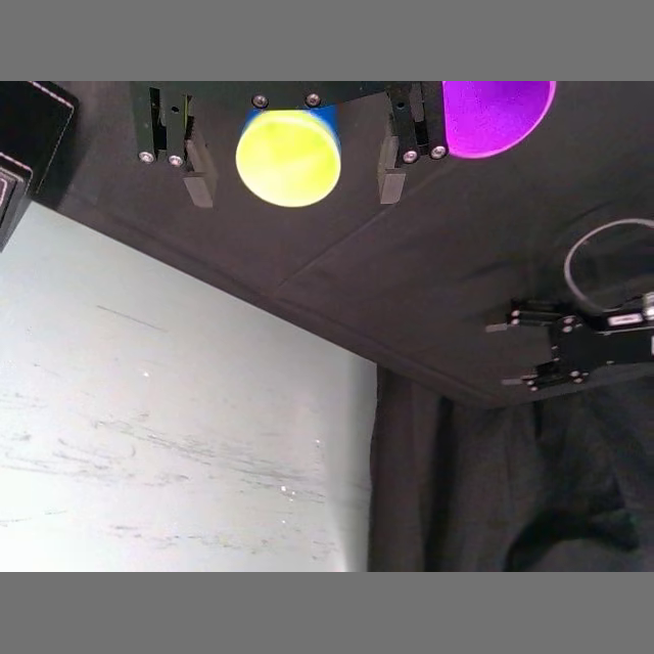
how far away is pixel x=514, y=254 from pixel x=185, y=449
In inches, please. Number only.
23.1

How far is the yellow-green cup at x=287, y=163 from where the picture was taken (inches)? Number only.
10.4

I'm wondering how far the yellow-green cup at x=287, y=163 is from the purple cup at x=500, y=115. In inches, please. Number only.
5.4

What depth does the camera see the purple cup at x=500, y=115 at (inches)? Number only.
9.7

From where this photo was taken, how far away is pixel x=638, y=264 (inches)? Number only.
17.3

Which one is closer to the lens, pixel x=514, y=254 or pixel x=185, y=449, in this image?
pixel x=514, y=254

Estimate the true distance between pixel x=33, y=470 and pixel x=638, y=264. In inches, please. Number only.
31.0

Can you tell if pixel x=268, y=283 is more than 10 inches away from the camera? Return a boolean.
true

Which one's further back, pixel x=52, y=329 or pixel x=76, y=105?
pixel x=52, y=329

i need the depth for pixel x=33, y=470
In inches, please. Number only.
21.0

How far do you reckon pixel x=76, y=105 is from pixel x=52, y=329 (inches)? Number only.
16.1

